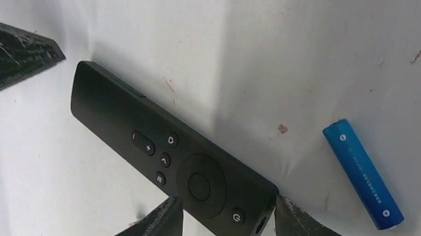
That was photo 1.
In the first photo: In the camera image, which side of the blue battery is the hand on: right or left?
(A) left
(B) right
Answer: A
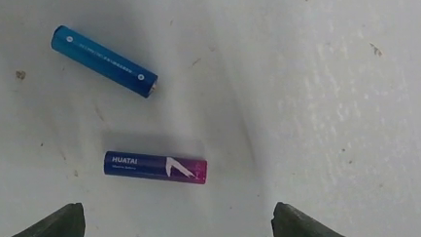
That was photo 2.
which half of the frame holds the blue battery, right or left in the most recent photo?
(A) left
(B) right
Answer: A
